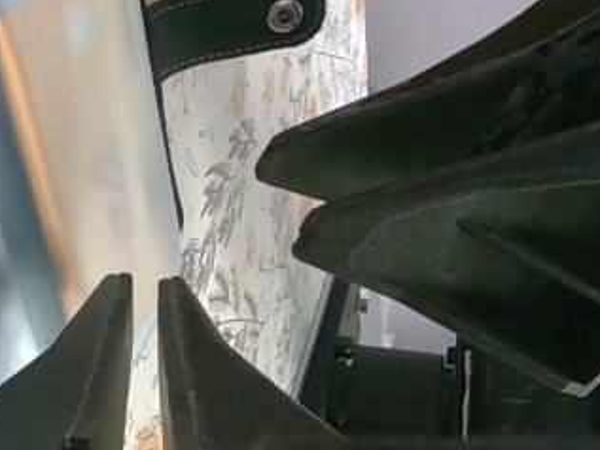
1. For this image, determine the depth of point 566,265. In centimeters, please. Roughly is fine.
20 cm
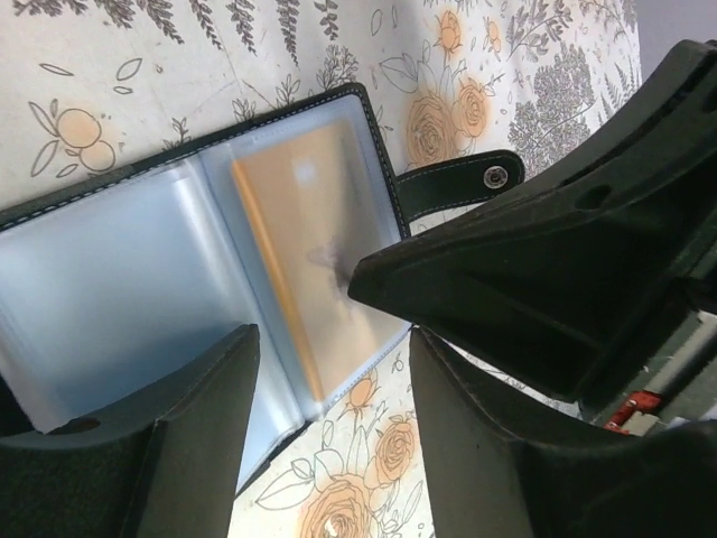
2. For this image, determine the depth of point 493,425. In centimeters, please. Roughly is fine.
8 cm
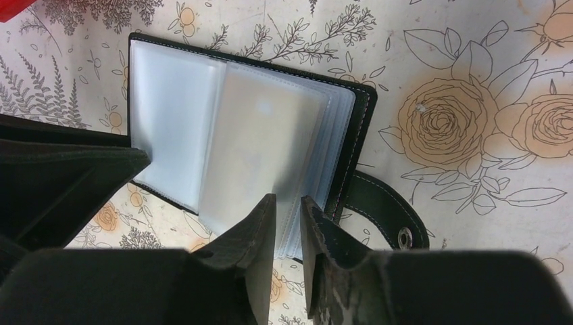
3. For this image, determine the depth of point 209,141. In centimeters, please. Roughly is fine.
17 cm
